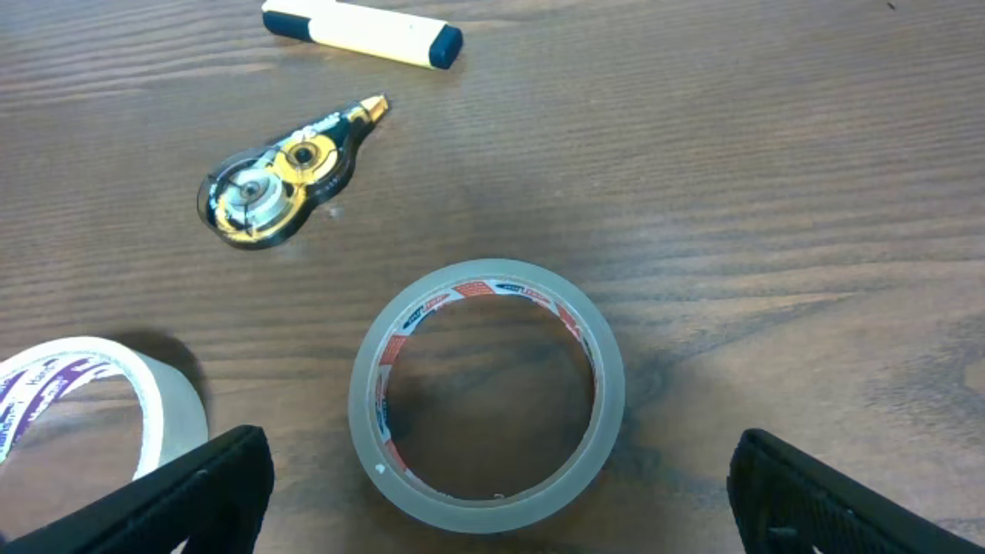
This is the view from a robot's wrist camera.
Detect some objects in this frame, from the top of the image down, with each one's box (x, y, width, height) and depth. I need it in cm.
- white marker: [262, 0, 201, 69]; 25.0 cm
- gray tape roll: [348, 259, 277, 273]; 18.0 cm
- white tape roll: [0, 337, 208, 143]; 16.7 cm

